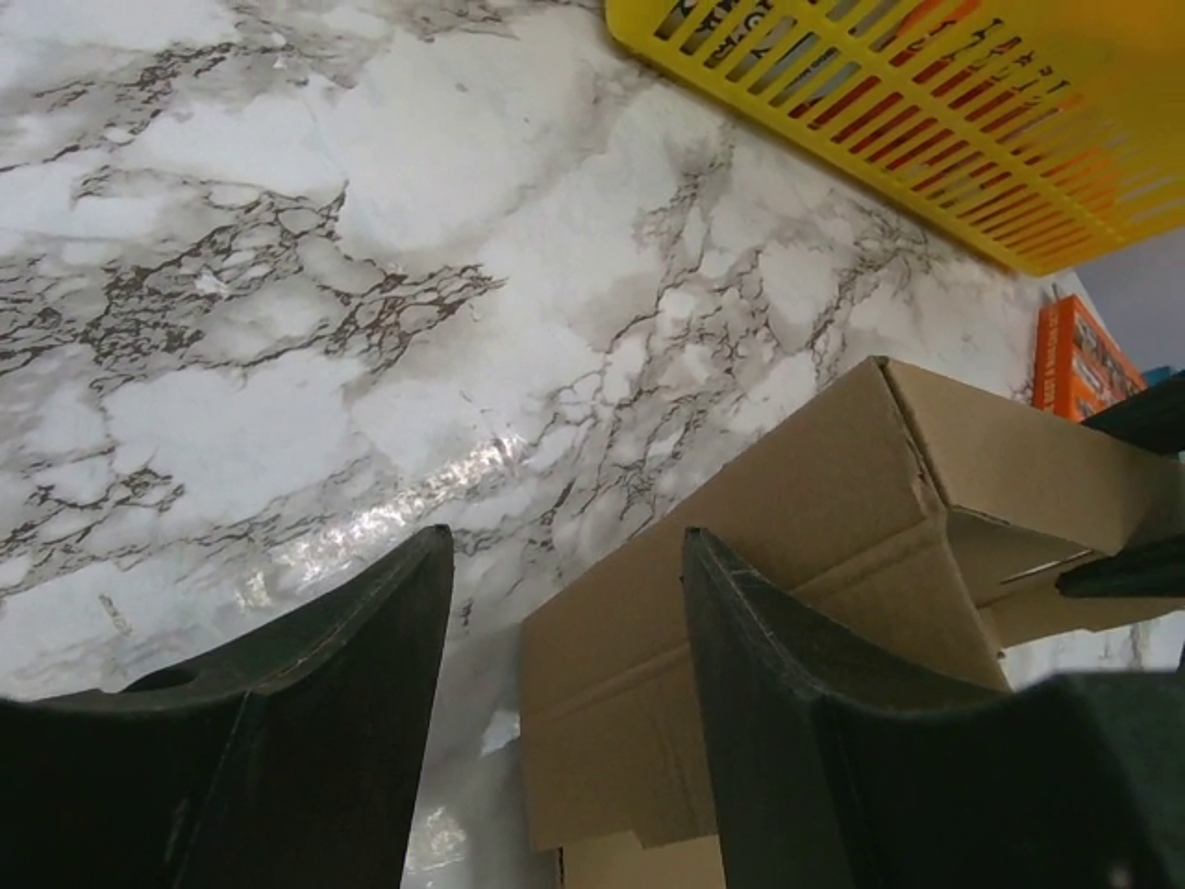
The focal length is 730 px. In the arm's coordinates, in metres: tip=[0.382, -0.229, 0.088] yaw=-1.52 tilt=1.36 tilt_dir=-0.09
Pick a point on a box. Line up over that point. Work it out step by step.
Box: at (919, 504)
Going straight down, the gripper lands at: (437, 609)
Error right in the picture ≈ 0.026 m
Error up in the picture ≈ -0.007 m (as if seen from straight overhead; perspective puts the point's pixel above the landing spot)
Picture right, in the arm's axes = (cos(yaw), sin(yaw)) = (cos(-1.52), sin(-1.52)) = (0.051, -0.999)
Picture up, in the arm's axes = (-sin(yaw), cos(yaw)) = (0.999, 0.051)
Move = error right × picture right + error up × picture up = 0.026 × (0.051, -0.999) + (-0.007) × (0.999, 0.051) = (-0.006, -0.026) m
New position = tip + move = (0.382, -0.229) + (-0.006, -0.026) = (0.376, -0.255) m
Length of the move = √((-0.006)² + (-0.026)²) = 0.027 m
Already lined up (within 0.02 m)? 0.027 ≥ 0.02, so no
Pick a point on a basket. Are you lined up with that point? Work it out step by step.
Basket: at (1022, 121)
Going straight down, the gripper lands at: (437, 609)
Error right in the picture ≈ 0.250 m
Error up in the picture ≈ 0.261 m
Picture right, in the arm's axes = (cos(yaw), sin(yaw)) = (cos(-1.52), sin(-1.52)) = (0.051, -0.999)
Picture up, in the arm's axes = (-sin(yaw), cos(yaw)) = (0.999, 0.051)
Move = error right × picture right + error up × picture up = 0.250 × (0.051, -0.999) + 0.261 × (0.999, 0.051) = (0.273, -0.236) m
New position = tip + move = (0.382, -0.229) + (0.273, -0.236) = (0.655, -0.465) m
Length of the move = √(0.273² + (-0.236)²) = 0.361 m
Lined up (within 0.02 m)? 0.361 ≥ 0.02, so no
